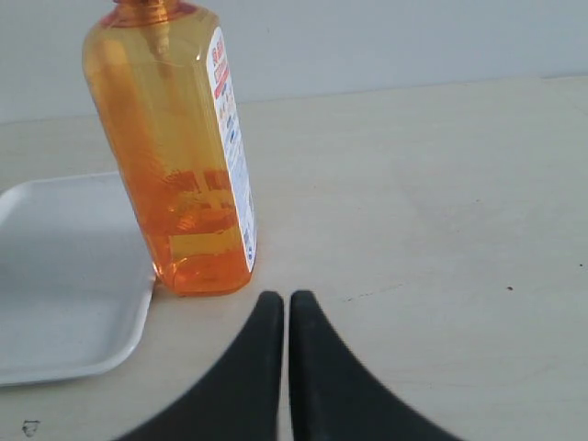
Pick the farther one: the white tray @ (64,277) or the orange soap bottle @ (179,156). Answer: the white tray
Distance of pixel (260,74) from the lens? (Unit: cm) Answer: 64.7 centimeters
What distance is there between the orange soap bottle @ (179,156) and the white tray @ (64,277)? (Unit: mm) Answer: 187 millimeters
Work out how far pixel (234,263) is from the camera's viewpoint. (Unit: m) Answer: 0.346 meters
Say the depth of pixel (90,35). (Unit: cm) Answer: 26.3 centimeters
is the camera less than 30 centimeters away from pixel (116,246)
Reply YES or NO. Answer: NO
